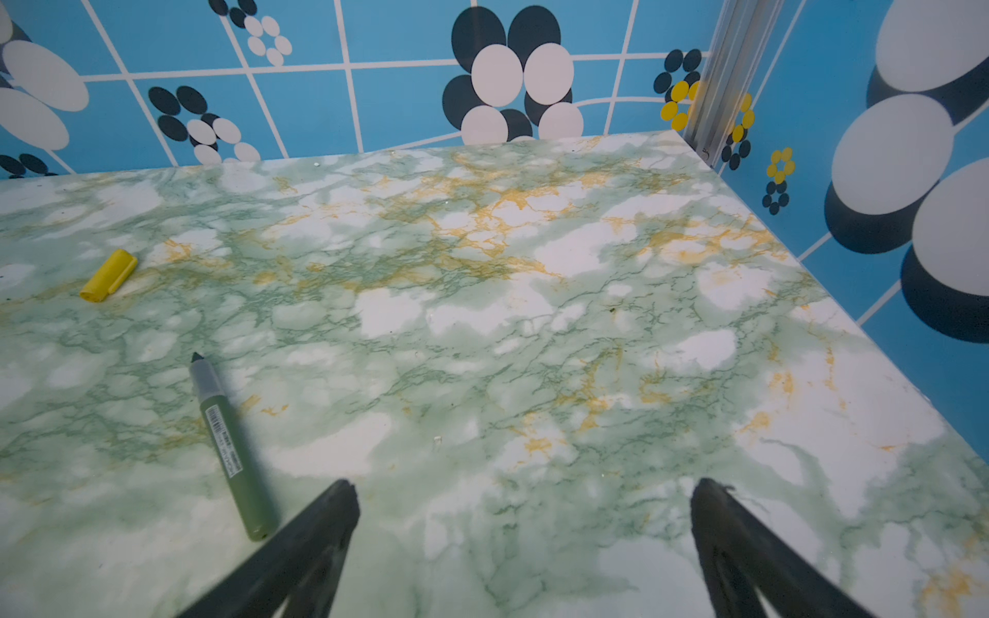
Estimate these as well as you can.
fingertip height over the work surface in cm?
7.4 cm
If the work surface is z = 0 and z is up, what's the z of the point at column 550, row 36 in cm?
8.3 cm
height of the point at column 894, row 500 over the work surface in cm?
0.0 cm
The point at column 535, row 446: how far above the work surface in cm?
0.0 cm
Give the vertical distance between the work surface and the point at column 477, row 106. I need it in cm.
2.5 cm
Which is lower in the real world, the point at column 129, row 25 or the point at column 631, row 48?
the point at column 631, row 48
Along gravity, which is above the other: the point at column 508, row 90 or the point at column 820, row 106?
the point at column 820, row 106
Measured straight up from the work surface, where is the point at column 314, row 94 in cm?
4.4 cm
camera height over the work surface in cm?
17.8 cm
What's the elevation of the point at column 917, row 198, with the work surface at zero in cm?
4.4 cm
